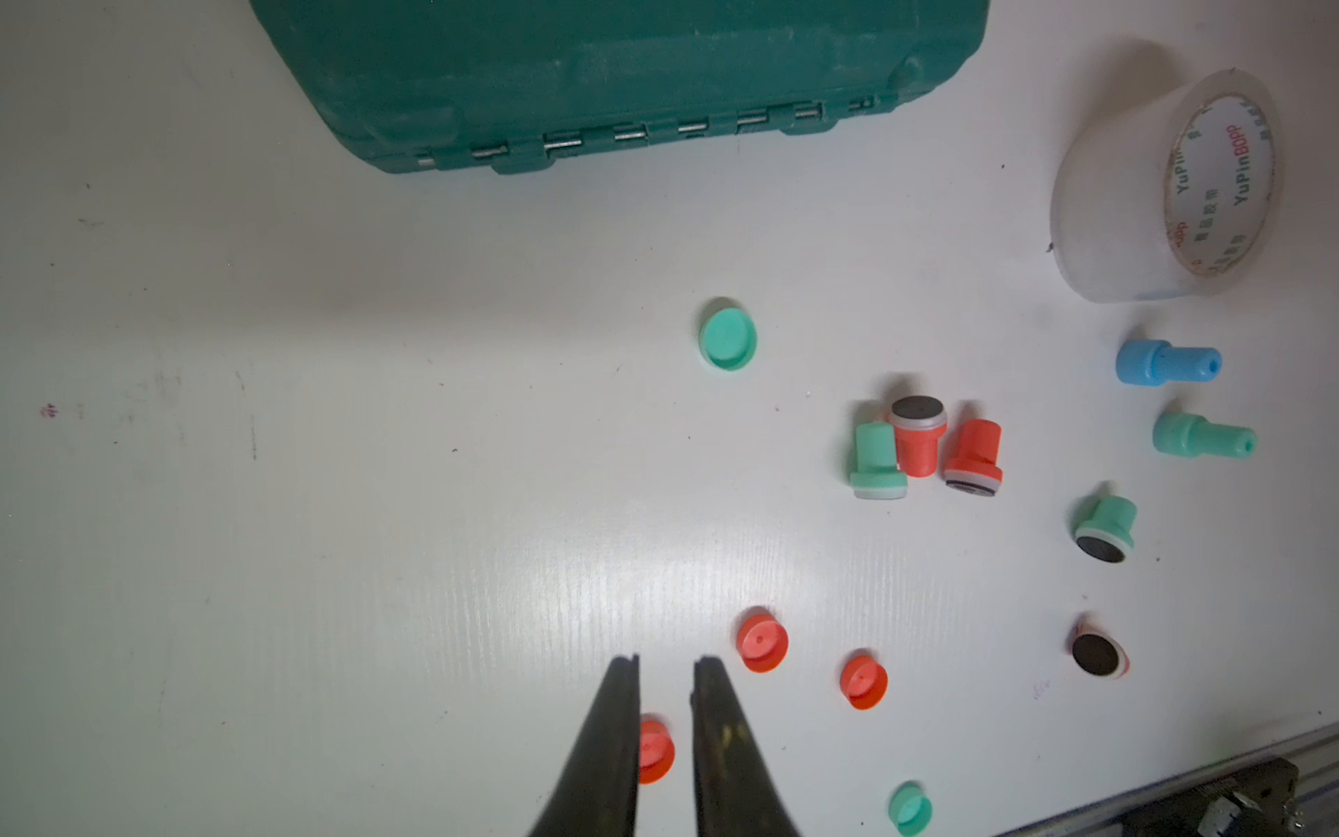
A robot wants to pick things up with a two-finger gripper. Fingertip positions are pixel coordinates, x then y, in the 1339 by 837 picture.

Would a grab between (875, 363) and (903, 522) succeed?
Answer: Yes

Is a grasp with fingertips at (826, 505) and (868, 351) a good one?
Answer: No

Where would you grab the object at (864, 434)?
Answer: [[886, 354], [891, 528]]

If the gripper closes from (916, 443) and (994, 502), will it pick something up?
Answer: No

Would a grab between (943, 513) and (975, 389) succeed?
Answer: Yes

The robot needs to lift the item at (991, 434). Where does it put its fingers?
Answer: [[924, 519], [1005, 386]]

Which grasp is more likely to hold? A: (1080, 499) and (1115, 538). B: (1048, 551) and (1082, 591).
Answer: A

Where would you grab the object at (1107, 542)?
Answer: [[1072, 589], [1140, 467]]

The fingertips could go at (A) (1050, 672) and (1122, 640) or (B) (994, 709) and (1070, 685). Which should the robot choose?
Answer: A

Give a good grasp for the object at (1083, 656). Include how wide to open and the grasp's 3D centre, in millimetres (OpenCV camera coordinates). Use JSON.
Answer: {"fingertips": [[1068, 681], [1101, 614]], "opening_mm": 46, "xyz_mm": [276, 142, 308]}

